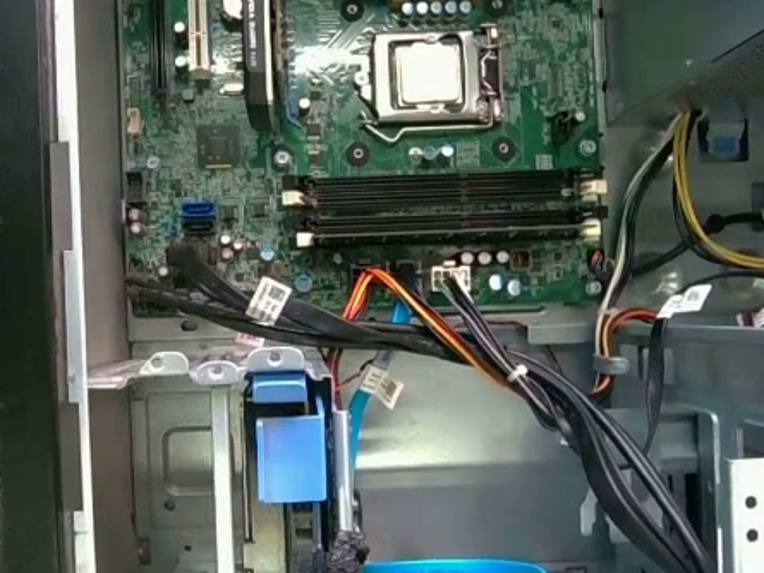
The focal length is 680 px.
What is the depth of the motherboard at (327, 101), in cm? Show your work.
True span ~ 24.4 cm
Edge pixels: (124, 101), (596, 101)
Apparent span = 596 - 124 = 472 px
Distance from the camera = focal length * true span / apparent span = 680 * 24.4 / 472 = 35.2 cm
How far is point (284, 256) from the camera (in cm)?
34.8
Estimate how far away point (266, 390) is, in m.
0.204
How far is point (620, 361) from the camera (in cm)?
31.5
